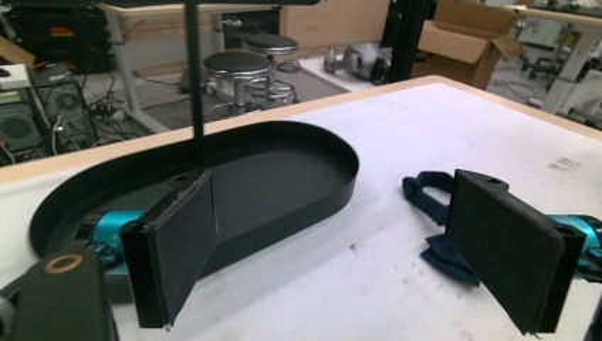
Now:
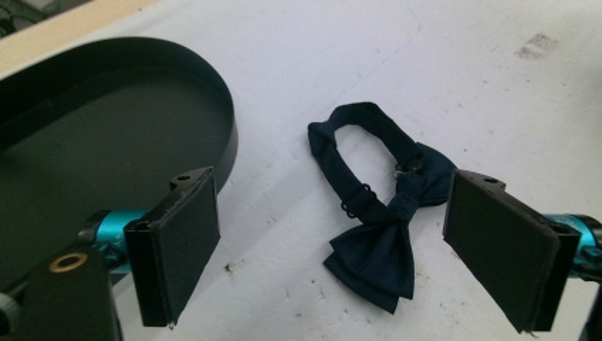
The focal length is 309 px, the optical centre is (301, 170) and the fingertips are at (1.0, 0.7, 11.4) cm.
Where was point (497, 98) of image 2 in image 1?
[538, 188]
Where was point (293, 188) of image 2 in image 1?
[394, 213]
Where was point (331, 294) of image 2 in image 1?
[428, 274]
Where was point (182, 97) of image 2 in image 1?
[316, 158]
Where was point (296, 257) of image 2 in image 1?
[400, 249]
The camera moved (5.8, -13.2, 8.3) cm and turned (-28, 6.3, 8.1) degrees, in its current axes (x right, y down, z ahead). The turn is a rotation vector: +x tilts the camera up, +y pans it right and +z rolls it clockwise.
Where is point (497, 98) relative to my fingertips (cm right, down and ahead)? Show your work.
In image 1: (538, 188)
Lens distortion: small
Without the rotation = (538, 188) rotated by (28, -6.3, -8.1) degrees = (501, -1)
Parallax in y = -1 - 98 = -99 px
Pixels from centre = -1 - 170 = -171 px
Depth = (focal length · move down - pixels from centre · move ahead) / parallax = (309 · (-13.2) - (-171) · 8.3) / (-99) = (-4078.8 - (-1419.3)) / (-99) = -2659.5 / (-99) = 26.9 cm
Right of the camera ≈ 17.3 cm
Down from the camera ≈ -6.3 cm
Offset = (right, down, depth) - fingertips = (17.3, -6.3, 26.9) - (1.0, 0.7, 11.4) = (16.3, -7.0, 15.5) cm
Is that point where the fingertips would close? no
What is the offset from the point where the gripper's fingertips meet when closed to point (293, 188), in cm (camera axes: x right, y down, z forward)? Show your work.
In image 1: (394, 213)
Lens distortion: small
Without the rotation = (394, 213) rotated by (28, -6.3, -8.1) degrees = (356, 46)
Parallax in y = 46 - 188 = -142 px
Pixels from centre = 46 - 170 = -124 px
Depth = (focal length · move down - pixels from centre · move ahead) / parallax = (309 · (-13.2) - (-124) · 8.3) / (-142) = (-4078.8 - (-1029.2)) / (-142) = -3049.6 / (-142) = 21.5 cm
Right of the camera = (x - centre x) · depth / focal length = (293 - 301) · 21.5 / 309 = -0.6 cm
Down from the camera = (y - centre y) · depth / focal length = (188 - 170) · 21.5 / 309 = 1.3 cm
Offset = (right, down, depth) - fingertips = (-0.6, 1.3, 21.5) - (1.0, 0.7, 11.4) = (-1.6, 0.6, 10.1) cm
Is that point where the fingertips would close? no
